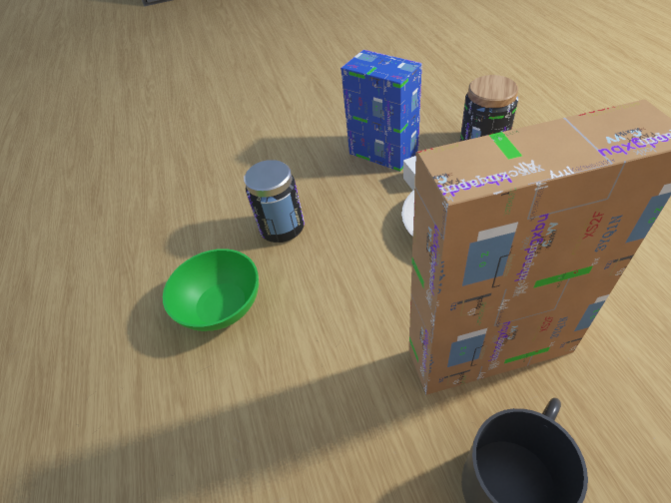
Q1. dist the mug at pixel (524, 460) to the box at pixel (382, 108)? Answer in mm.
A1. ~499 mm

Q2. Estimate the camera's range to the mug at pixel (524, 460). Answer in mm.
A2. Its depth is about 438 mm.

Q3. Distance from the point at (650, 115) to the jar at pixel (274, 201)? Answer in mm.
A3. My estimate is 422 mm.

